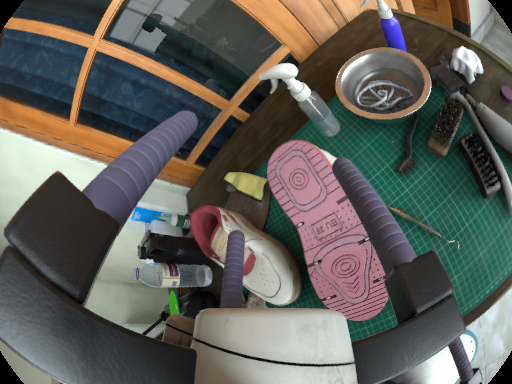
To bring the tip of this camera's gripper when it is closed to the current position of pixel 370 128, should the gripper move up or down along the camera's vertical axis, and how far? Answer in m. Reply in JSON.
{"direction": "up", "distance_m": 0.098}

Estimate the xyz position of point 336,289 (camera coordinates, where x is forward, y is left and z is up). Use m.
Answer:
(0.187, -0.099, -0.120)

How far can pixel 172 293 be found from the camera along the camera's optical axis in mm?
435

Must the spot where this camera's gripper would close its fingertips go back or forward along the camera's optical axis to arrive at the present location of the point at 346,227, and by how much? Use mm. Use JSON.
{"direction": "forward", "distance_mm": 41}

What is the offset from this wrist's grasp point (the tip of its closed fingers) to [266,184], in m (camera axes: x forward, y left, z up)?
(0.258, -0.023, 0.006)

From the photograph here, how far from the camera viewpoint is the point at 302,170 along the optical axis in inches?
8.24

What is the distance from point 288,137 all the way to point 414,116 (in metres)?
0.267

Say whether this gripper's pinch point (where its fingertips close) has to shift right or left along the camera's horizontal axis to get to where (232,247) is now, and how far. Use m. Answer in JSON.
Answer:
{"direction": "left", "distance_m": 0.021}

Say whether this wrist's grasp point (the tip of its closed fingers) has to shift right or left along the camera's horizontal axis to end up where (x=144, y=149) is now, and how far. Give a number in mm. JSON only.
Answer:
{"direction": "left", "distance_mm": 40}

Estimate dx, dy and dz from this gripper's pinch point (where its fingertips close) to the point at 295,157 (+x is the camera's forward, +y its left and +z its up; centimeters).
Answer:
(7.3, -4.7, 3.1)

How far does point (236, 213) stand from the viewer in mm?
413

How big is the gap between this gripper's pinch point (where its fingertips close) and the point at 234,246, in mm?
64

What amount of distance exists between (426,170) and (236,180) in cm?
40.1

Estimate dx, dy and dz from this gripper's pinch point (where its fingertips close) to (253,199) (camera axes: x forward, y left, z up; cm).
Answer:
(25.3, 0.6, -2.7)

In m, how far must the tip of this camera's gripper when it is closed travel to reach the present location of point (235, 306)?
0.098

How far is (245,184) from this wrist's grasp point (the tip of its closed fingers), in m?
0.283

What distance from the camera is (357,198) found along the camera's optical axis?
92 mm

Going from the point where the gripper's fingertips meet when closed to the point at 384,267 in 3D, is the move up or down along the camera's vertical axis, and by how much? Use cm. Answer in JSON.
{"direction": "down", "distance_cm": 4.4}

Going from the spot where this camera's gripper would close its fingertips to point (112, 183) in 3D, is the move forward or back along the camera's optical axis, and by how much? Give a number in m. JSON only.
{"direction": "back", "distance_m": 0.101}

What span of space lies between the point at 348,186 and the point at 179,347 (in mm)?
112
